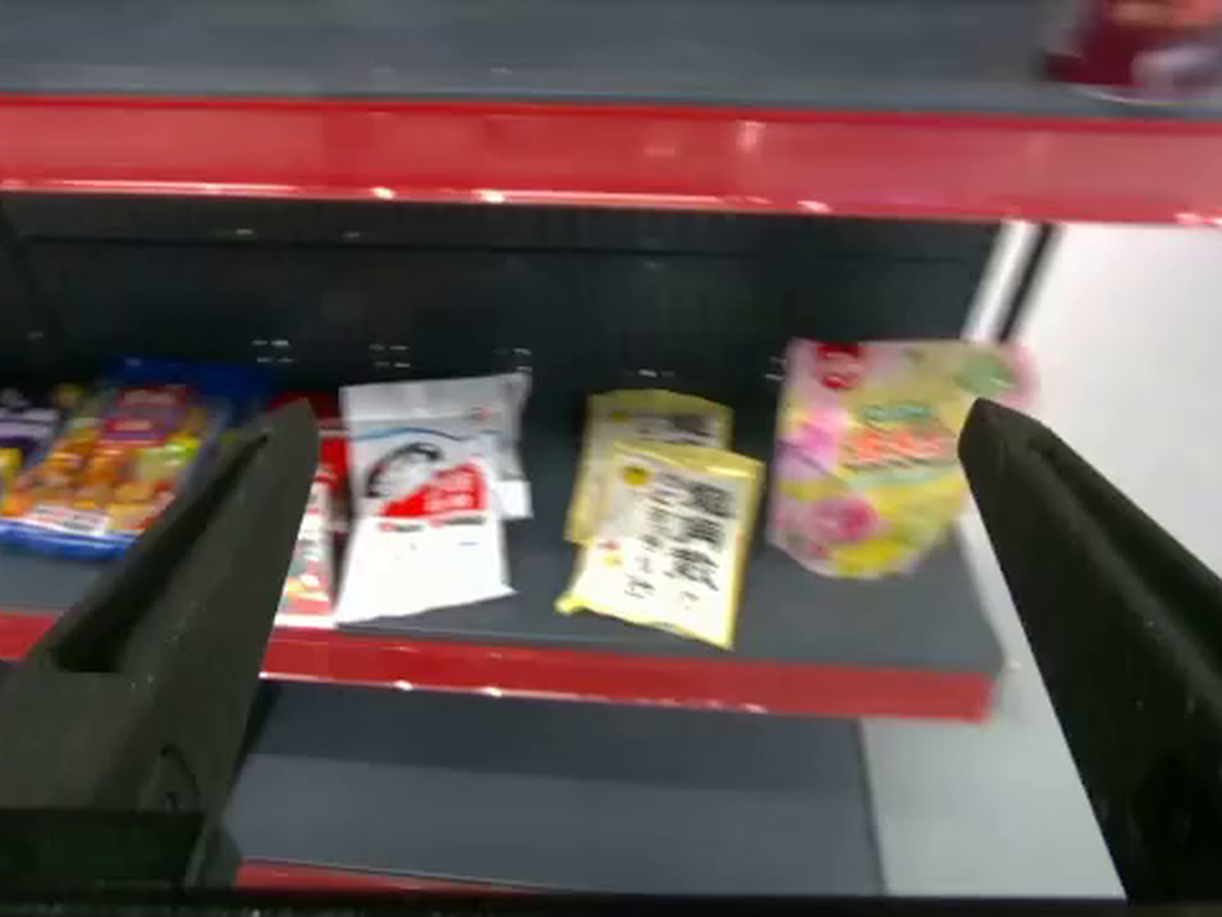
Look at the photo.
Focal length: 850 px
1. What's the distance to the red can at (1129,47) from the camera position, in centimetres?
33.2 centimetres.
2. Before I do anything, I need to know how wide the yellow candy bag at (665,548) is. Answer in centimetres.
12.8 centimetres.
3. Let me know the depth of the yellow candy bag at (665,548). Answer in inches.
27.3 inches.
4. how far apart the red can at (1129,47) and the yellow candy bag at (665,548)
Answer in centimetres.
45.3 centimetres.
